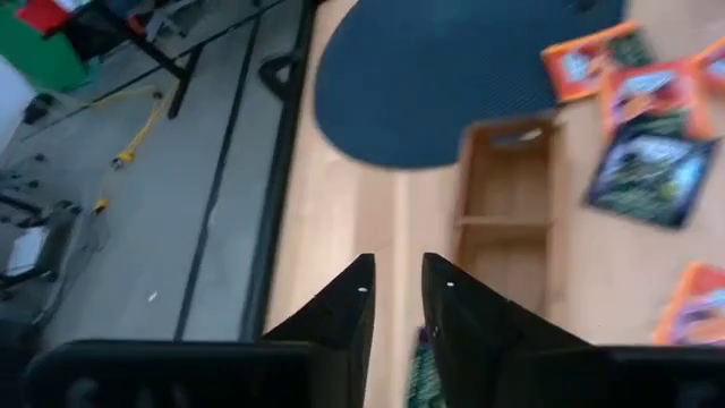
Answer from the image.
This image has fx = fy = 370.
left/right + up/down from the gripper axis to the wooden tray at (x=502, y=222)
Right: 3.5 inches, then down: 1.8 inches.

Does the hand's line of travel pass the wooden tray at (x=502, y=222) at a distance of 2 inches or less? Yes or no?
No.

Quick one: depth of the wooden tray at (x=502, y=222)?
10.5 inches.

